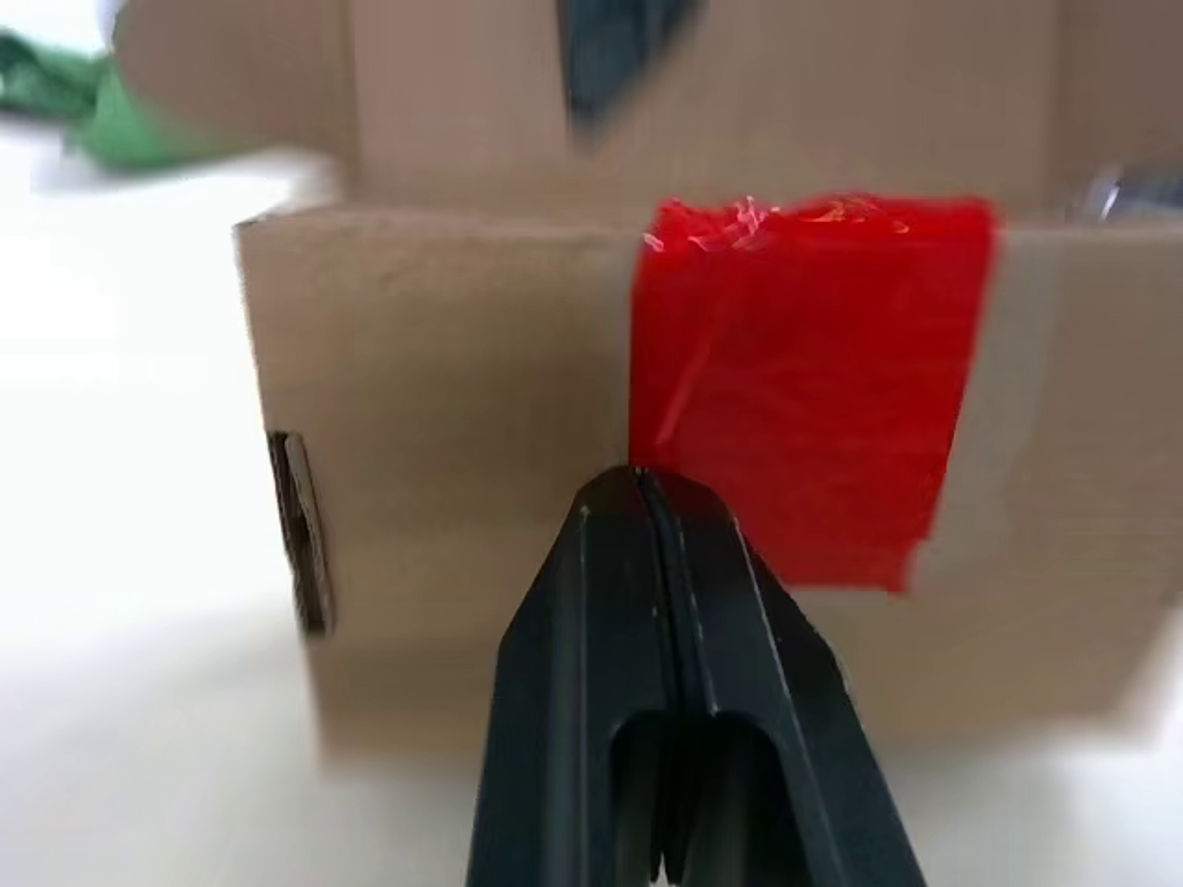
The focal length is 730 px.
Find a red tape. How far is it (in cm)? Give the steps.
Location: (806, 368)
Edge pixels: (631, 378), (962, 397)
Span in pixels = √((962 − 631)² + (397 − 378)²) = 332 px
Physical span ≈ 4.4 cm
Depth = focal length × physical span ÷ span in pixels = 730 × 4.4 ÷ 332 = 9.7 cm
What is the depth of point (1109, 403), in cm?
9.7
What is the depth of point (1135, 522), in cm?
10.5
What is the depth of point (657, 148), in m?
0.14
